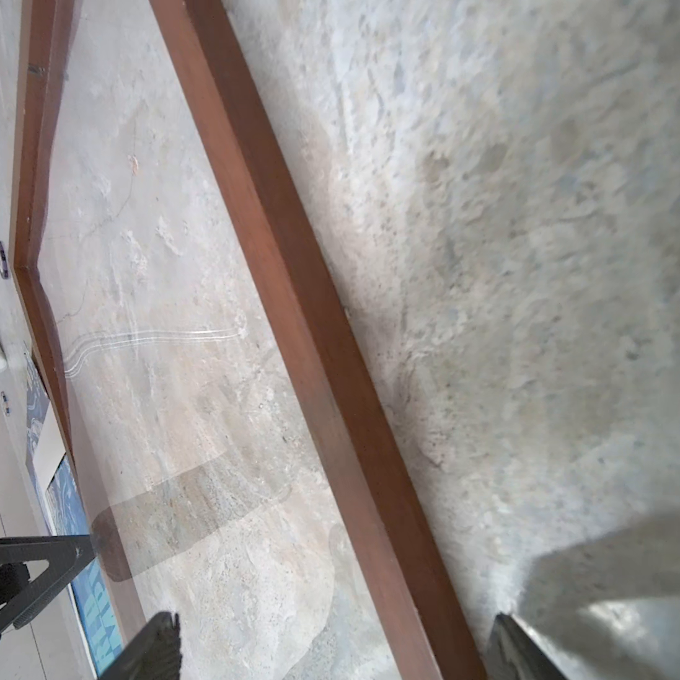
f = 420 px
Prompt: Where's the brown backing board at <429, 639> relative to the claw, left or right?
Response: right

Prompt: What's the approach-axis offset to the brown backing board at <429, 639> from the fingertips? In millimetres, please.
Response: 8

